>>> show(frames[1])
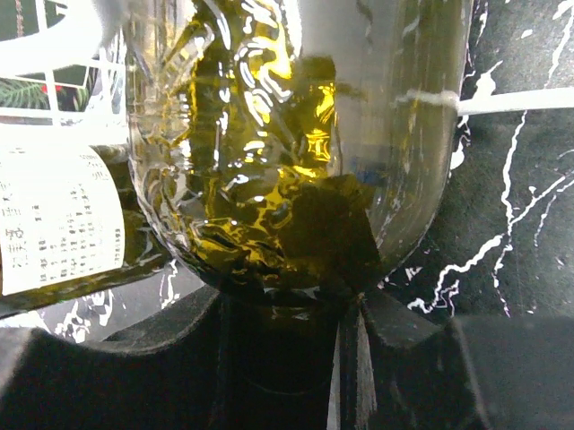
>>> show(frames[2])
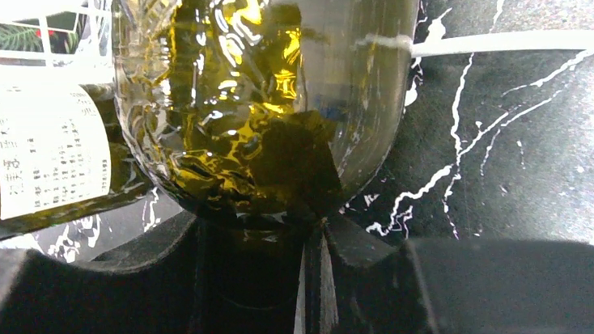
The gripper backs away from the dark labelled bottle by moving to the right.
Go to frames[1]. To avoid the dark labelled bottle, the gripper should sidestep right.
